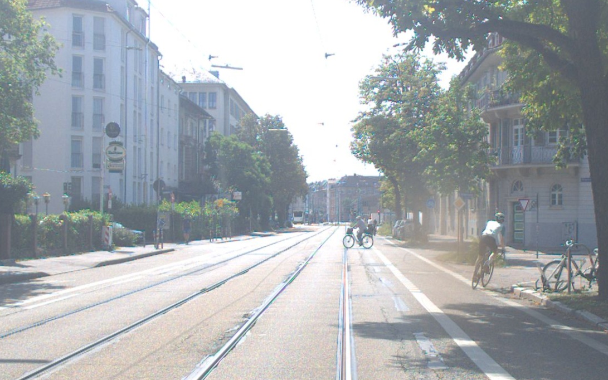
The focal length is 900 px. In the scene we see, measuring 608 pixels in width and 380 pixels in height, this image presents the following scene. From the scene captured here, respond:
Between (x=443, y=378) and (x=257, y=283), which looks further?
(x=257, y=283)

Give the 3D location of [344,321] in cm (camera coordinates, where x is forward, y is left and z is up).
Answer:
(1340, -60, -188)

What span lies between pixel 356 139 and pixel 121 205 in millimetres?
17100

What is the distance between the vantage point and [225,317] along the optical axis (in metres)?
14.0

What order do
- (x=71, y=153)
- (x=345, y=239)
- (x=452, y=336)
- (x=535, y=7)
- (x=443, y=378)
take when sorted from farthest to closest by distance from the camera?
(x=71, y=153) → (x=345, y=239) → (x=535, y=7) → (x=452, y=336) → (x=443, y=378)

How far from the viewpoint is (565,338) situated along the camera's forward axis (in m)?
12.0

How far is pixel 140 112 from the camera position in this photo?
7422 centimetres

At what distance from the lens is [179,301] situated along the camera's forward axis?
675 inches

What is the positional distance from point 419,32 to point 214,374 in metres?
12.9

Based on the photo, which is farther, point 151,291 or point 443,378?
point 151,291

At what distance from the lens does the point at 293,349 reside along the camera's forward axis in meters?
10.6

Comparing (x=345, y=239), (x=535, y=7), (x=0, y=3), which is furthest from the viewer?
(x=345, y=239)

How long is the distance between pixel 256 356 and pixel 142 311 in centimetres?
567

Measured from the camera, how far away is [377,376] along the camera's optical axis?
8.72 m

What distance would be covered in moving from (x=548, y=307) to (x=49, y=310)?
8859 mm

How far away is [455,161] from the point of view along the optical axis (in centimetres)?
3814

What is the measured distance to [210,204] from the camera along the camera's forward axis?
249 feet

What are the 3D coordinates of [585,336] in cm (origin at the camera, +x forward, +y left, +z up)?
(1213, -386, -191)

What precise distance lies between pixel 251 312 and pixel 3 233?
17.3m

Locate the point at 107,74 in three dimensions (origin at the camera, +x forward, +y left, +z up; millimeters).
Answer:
(64988, 13965, 7823)

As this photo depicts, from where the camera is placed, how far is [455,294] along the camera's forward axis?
1919 centimetres

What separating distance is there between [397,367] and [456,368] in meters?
0.62

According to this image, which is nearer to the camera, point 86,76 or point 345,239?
point 345,239
